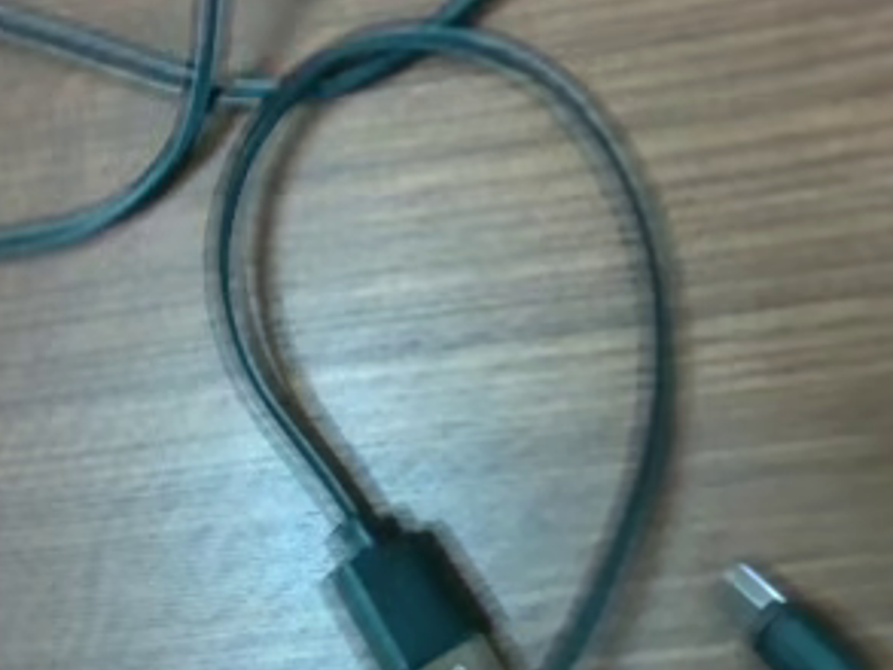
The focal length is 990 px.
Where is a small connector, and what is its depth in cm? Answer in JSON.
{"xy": [412, 604], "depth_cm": 13.0}
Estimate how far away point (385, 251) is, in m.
0.14
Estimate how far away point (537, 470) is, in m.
0.14
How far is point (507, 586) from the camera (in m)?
0.14
